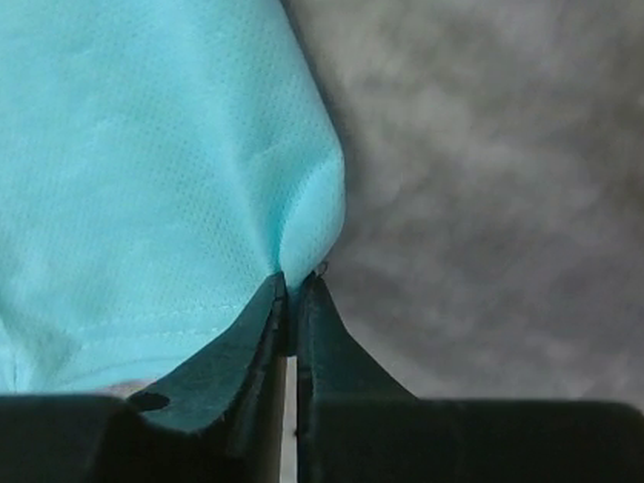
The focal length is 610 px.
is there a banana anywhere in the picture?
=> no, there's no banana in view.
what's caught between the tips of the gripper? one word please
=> cloth
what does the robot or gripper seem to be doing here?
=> handling or folding fabric
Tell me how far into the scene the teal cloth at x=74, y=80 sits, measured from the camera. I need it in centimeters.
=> 13.9
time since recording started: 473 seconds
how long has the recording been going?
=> it's been going for 473 seconds.
